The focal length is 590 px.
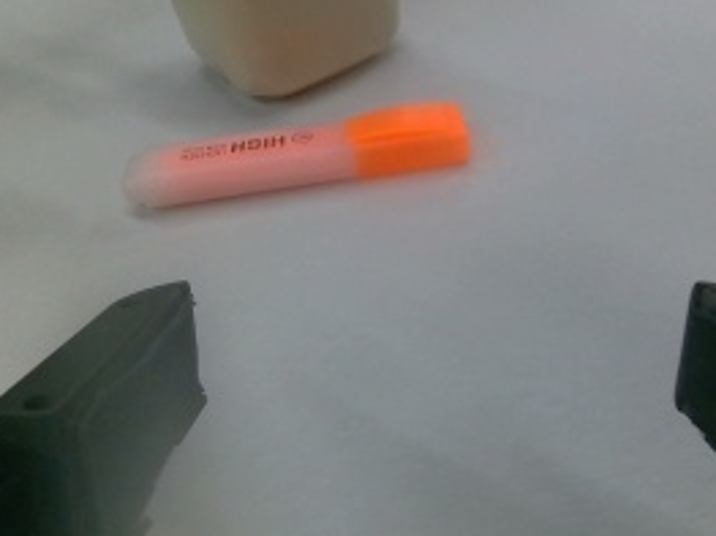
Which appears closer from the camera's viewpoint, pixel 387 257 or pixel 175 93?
pixel 387 257

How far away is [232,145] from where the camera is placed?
208 mm

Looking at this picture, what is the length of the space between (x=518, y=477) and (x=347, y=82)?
181mm

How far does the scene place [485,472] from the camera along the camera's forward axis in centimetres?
13.1

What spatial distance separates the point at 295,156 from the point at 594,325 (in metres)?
0.11

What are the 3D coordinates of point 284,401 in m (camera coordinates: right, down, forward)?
(-0.019, 0.034, 0.152)

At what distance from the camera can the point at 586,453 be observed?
13.0cm

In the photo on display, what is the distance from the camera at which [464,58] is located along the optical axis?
0.829 ft

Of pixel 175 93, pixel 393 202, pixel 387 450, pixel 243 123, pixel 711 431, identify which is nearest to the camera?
pixel 711 431

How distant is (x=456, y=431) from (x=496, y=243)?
0.06m

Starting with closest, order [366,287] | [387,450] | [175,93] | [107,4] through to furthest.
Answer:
[387,450] < [366,287] < [175,93] < [107,4]

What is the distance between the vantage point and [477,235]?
181 mm

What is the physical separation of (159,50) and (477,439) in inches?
10.13

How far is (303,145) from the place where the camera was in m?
0.20

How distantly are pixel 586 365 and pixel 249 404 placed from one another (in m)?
0.09

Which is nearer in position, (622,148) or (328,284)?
(328,284)

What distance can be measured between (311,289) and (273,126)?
0.299 ft

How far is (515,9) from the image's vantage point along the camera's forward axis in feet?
0.91

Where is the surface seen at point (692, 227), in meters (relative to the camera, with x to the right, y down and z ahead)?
(0.099, -0.012, 0.169)

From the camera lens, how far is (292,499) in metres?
0.13

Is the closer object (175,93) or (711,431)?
(711,431)

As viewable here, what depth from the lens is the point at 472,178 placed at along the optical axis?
199 mm

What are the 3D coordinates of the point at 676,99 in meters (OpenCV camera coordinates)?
(0.117, -0.062, 0.212)
